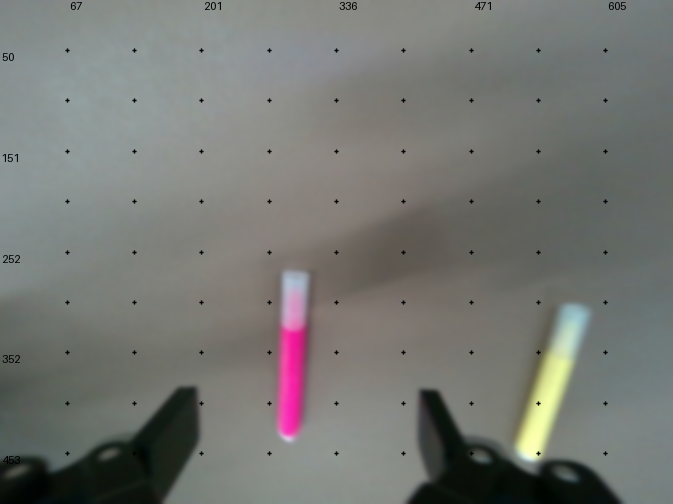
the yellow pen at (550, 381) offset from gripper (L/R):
right: 15.9 cm
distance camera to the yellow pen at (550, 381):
28.1 cm
